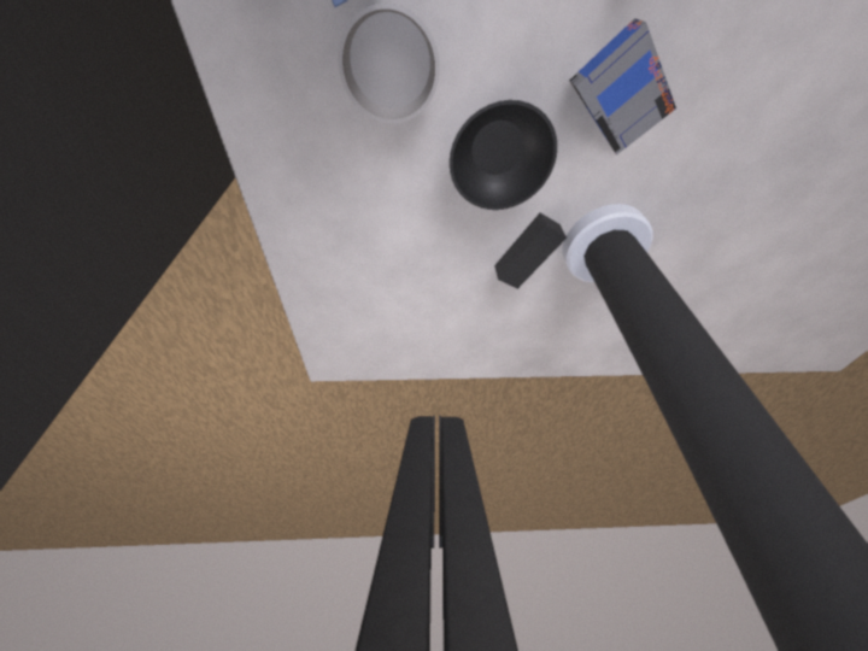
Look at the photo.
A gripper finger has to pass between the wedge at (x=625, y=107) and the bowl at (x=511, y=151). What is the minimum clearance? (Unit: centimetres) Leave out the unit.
2.9
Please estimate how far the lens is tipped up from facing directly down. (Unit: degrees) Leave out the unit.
46
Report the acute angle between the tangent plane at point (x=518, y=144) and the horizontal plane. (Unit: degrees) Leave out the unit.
3
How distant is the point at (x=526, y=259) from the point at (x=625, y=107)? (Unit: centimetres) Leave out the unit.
15.4
